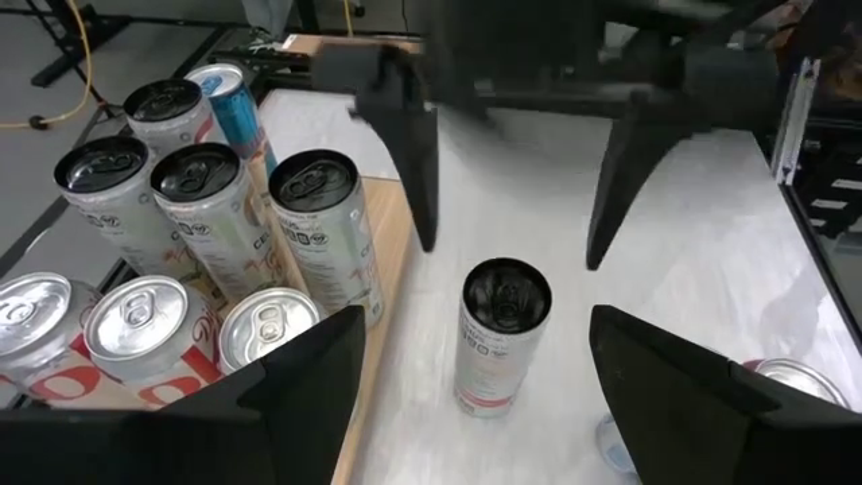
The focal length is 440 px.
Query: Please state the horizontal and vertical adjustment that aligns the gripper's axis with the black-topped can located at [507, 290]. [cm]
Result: You'd move 3.2 centimetres right and 5.8 centimetres down.
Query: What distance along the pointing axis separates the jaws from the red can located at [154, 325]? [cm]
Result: Looks like 11.3 centimetres.
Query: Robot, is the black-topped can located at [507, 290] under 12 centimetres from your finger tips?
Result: no
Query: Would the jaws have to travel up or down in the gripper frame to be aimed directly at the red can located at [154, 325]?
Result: It's down in the gripper's frame.
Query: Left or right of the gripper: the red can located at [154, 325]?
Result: For the red can located at [154, 325], it's left.
